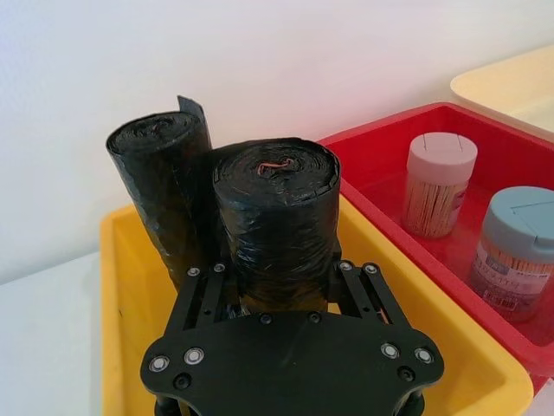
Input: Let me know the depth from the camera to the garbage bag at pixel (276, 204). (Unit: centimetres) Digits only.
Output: 11.9
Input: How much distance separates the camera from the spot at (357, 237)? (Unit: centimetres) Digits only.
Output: 25.3
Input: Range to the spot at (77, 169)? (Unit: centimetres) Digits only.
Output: 30.9
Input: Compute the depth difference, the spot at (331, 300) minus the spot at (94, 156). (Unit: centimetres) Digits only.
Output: -15.2
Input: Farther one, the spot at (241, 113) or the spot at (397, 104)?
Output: spot at (397, 104)
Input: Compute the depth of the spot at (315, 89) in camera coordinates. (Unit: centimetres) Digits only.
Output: 36.8
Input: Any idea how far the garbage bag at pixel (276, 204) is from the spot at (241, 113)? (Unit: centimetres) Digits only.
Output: 24.8
